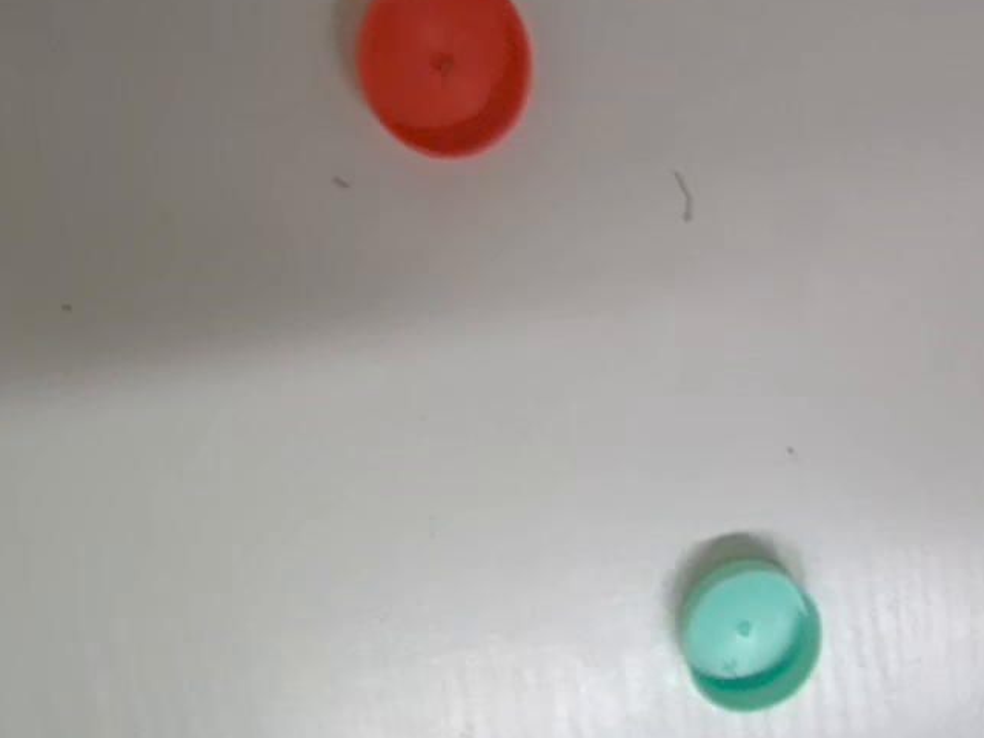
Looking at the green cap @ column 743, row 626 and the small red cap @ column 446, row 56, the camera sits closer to the small red cap.
